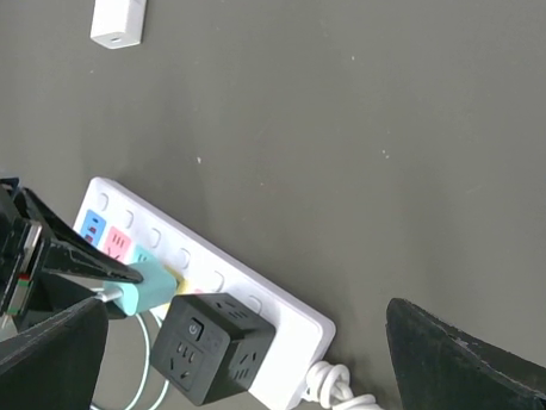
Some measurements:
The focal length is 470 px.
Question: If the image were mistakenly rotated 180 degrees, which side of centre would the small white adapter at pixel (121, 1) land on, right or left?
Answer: right

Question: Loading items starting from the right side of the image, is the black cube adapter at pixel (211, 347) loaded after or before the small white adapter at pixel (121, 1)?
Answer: before

